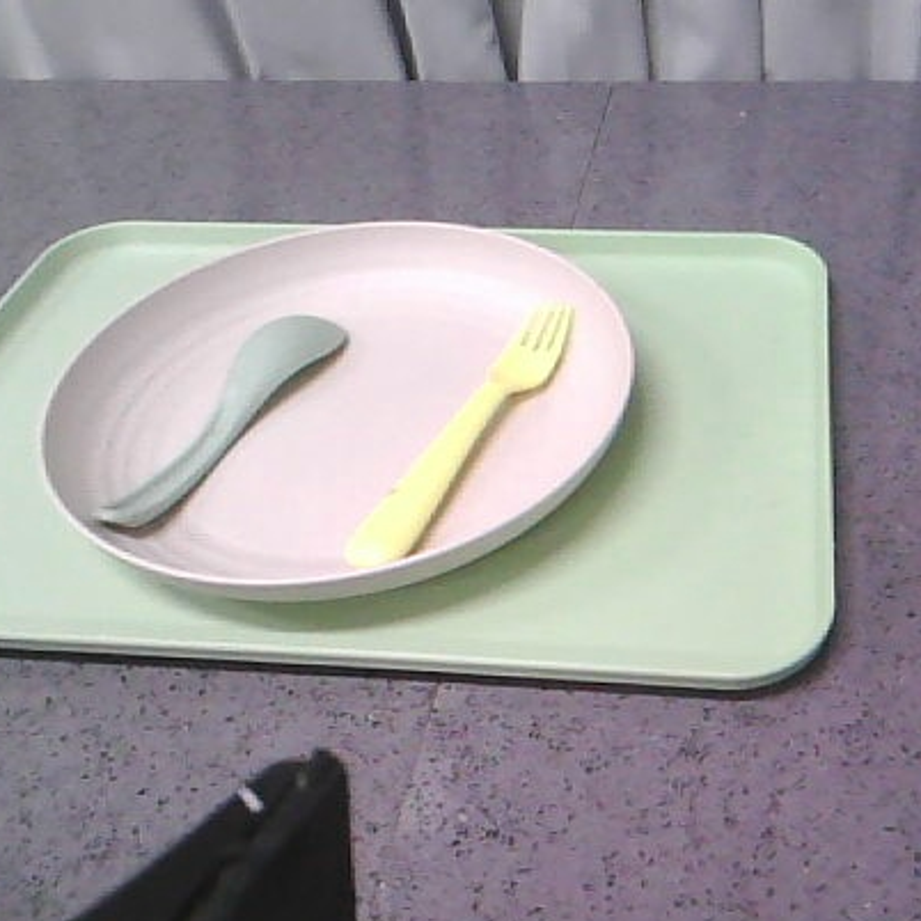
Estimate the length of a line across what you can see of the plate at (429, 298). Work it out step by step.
Real span ≈ 22.0 cm
Opposite edges: (44, 461), (632, 363)
Apparent span = √((632 − 44)² + (461 − 363)²) = 596 px
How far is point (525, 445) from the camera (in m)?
0.444
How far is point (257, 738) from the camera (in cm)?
36.0
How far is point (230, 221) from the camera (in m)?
0.599
